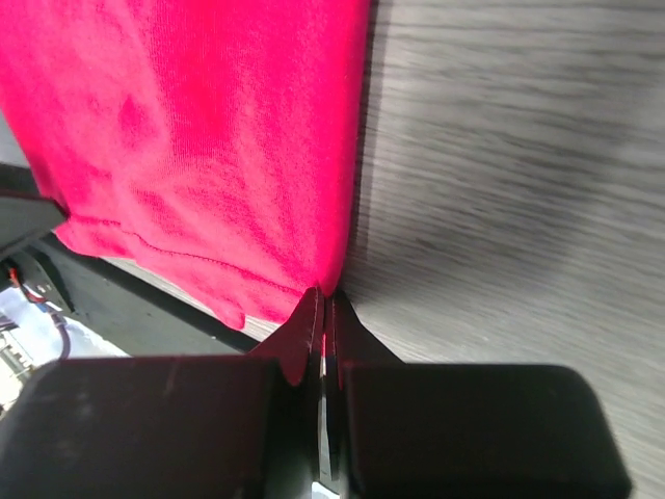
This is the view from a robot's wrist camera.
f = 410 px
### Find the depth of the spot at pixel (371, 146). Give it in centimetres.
10.7 cm.

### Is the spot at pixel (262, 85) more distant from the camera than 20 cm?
No.

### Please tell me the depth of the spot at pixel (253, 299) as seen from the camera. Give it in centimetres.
16.7 cm.

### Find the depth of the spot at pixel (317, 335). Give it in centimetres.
9.8 cm.

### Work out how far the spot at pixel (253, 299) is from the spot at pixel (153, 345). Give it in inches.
6.8 in.

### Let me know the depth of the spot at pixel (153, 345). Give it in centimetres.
29.8 cm.

